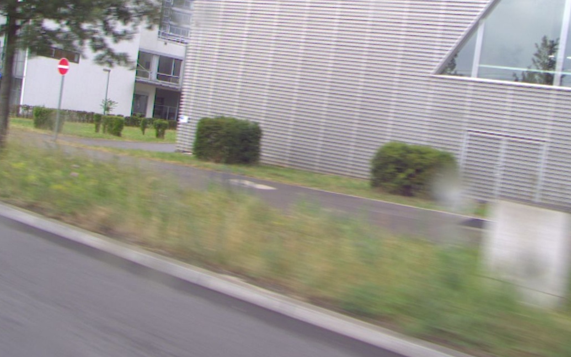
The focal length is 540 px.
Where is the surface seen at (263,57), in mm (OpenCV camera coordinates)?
(-778, -4373, 20426)

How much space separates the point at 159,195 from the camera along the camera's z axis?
7873 mm

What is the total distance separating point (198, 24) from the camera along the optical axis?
2181 centimetres

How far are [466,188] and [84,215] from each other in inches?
475

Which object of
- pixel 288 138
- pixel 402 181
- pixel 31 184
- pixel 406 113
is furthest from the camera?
pixel 288 138

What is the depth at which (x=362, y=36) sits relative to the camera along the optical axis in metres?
18.3

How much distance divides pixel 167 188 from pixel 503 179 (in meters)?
10.9

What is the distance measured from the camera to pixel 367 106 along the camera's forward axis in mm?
18323

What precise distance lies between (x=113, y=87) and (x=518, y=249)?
52.4m

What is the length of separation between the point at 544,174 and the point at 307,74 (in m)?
8.75

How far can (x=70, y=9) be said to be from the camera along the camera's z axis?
10918mm

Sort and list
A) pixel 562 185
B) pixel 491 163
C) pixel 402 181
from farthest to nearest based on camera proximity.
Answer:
pixel 491 163, pixel 562 185, pixel 402 181

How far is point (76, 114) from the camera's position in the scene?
4181 centimetres

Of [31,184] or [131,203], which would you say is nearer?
[131,203]

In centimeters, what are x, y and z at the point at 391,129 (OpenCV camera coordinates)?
(356, -158, 1784)

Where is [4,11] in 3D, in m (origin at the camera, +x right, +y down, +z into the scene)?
(-4.94, -2.86, 10.31)

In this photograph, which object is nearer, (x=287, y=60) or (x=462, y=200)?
(x=462, y=200)

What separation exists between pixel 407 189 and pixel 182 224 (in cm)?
802

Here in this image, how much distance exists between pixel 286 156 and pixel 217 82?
4161 mm

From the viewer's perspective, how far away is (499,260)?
16.8 ft

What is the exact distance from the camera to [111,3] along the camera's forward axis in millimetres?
9915

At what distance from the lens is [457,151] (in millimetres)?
16709

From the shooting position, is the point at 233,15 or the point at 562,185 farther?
the point at 233,15
